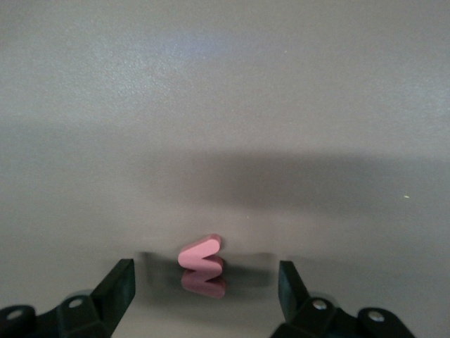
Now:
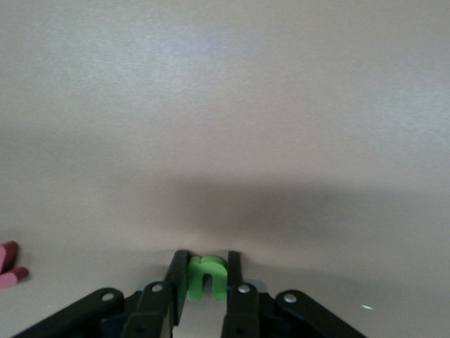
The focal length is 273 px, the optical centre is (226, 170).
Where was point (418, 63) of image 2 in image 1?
[311, 213]
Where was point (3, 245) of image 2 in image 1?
out of view
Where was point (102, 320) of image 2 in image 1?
on the gripper
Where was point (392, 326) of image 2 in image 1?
out of view
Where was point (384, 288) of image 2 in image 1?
out of view
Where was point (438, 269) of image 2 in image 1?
out of view
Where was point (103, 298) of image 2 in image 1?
on the gripper
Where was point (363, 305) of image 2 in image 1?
out of view
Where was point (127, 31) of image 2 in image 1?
[40, 203]
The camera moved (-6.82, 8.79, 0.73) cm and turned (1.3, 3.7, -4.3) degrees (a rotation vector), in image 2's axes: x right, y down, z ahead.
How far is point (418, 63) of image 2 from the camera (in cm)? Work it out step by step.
Match in image 1: (311, 213)
Lens distortion: small
Without the rotation = (311, 213) rotated by (-1.3, -3.7, 4.3) degrees = (289, 224)
Shift in y = 224 - 63 = 161 px
Pixels from centre = 224 - 170 = 54 px
Depth = (focal length * move down - pixels from centre * move ahead) / shift = (273 * 8.79 - 54 * 0.73) / 161 = (2399.67 - 39.42) / 161 = 2360.25 / 161 = 14.7 cm
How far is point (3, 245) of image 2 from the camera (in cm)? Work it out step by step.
Match in image 1: out of view, so can't triangulate
Depth: about 15.0 cm
